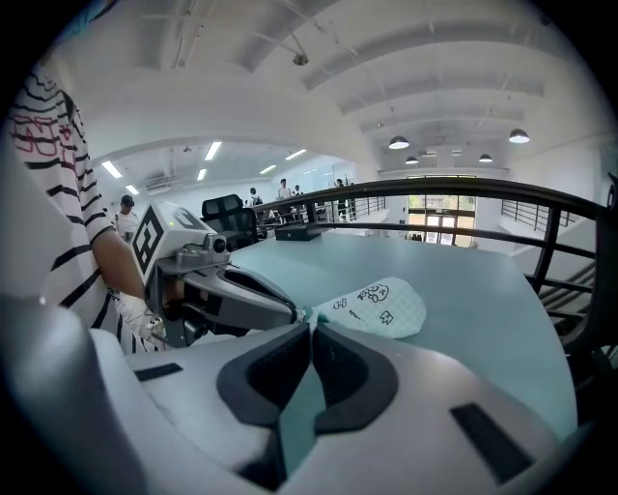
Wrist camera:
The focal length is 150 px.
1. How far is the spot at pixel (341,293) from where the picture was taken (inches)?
~13.2 inches
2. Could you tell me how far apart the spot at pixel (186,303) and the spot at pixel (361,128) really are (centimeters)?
~633.6 centimeters
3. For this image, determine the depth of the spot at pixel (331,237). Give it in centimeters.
~79.3 centimeters
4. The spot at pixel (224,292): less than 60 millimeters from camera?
no
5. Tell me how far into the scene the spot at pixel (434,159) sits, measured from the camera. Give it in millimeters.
~4175 millimeters
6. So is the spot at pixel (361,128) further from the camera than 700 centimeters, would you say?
no
